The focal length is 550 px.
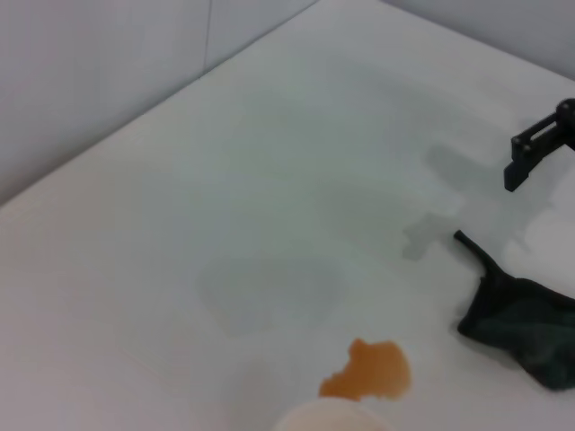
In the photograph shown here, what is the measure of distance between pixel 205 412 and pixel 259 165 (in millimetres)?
249

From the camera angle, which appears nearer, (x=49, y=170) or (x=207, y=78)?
(x=49, y=170)

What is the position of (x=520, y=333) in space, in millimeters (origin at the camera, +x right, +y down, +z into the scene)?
(174, 84, 403)

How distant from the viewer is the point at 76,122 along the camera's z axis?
47.5 cm

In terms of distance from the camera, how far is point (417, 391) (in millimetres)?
385

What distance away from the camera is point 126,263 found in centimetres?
41.4

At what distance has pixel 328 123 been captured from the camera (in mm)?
594

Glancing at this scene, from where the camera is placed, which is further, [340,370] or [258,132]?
[258,132]

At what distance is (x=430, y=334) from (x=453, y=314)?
32 millimetres

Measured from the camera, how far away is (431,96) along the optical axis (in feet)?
2.22

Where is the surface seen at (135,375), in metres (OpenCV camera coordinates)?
(-0.094, 0.101, 0.354)

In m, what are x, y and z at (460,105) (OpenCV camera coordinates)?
(0.219, -0.139, 0.675)

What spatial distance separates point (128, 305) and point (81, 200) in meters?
0.11

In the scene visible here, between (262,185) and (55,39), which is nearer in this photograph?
(55,39)

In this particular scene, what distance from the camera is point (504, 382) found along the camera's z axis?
0.41 metres

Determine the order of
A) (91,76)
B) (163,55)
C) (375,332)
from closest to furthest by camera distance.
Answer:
(375,332) → (91,76) → (163,55)

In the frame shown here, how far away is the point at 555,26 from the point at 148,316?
69.9 centimetres

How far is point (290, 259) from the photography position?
1.471 ft

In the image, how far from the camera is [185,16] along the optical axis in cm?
53.1

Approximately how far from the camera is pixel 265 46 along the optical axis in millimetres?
683

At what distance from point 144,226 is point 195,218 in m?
0.04

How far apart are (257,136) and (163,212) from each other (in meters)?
0.14

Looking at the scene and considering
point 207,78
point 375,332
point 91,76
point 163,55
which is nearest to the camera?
point 375,332
